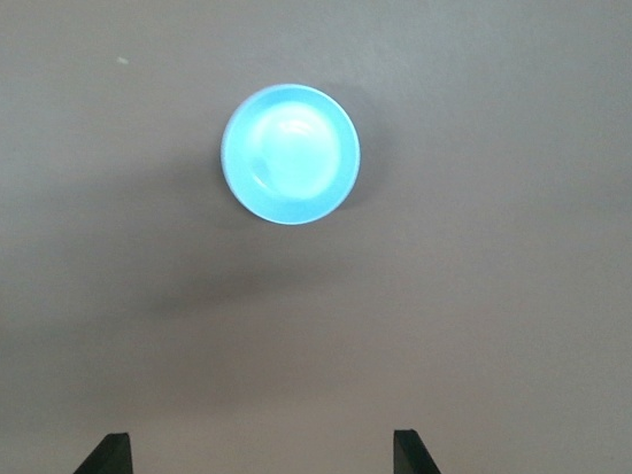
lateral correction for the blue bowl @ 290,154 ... Right
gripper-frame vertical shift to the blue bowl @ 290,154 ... Up 14.7 centimetres
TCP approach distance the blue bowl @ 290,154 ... 28.3 centimetres
